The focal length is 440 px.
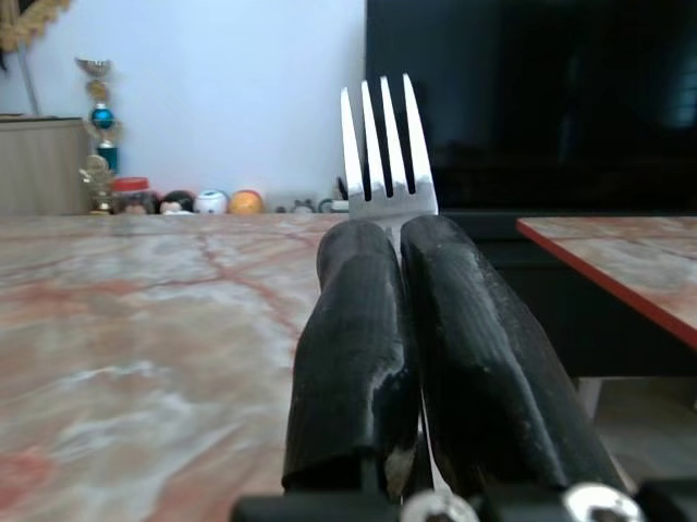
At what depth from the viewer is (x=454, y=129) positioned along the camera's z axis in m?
0.92

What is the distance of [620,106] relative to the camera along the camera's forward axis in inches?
35.50

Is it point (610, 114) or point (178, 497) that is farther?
point (610, 114)

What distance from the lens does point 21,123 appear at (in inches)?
32.29

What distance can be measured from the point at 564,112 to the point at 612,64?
0.13 m

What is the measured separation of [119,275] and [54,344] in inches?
5.82

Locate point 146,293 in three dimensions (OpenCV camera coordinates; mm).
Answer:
(-199, 35, 447)

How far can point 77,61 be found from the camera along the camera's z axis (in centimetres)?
93.6

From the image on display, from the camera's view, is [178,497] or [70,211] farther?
[70,211]

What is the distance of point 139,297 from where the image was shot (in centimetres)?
43.6

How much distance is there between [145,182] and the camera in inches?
38.84

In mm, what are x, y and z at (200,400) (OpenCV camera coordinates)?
(-92, 94, 286)

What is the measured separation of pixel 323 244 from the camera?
0.09 m

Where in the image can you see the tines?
(373, 140)

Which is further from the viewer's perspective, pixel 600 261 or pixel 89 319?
pixel 600 261

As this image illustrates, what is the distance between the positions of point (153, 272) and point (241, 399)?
0.890 feet

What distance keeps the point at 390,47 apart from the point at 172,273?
2.157ft

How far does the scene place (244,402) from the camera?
11.24 inches
